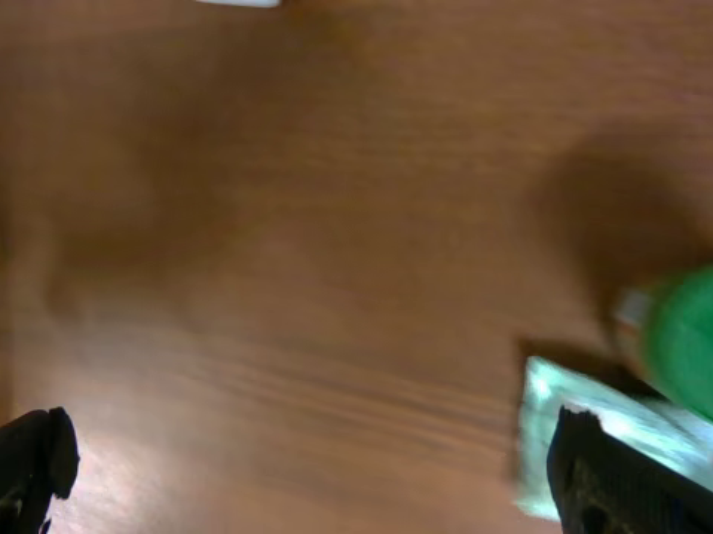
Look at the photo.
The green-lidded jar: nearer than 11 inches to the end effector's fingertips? Yes.
